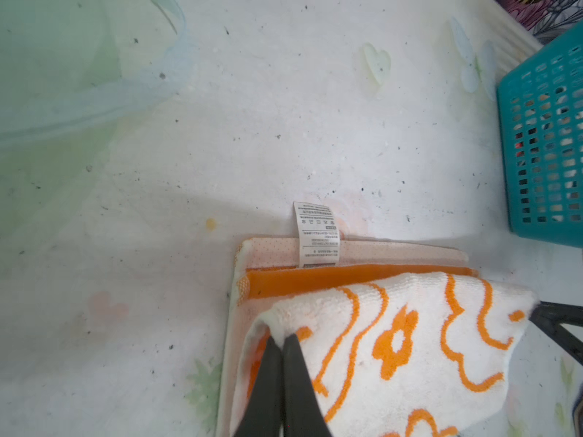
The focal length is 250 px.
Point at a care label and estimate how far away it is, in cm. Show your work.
Position in the image: (314, 233)
Opposite edges: (315, 204), (320, 265)
Size in pixels = sqrt((320 - 315)^2 + (265 - 204)^2) = 61 px
True size ≈ 3.9 cm
Distance from the camera = focal length * true size / size in pixels = 250 * 3.9 / 61 = 16.0 cm
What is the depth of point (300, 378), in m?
0.07
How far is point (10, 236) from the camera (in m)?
0.10
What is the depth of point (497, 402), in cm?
21.3
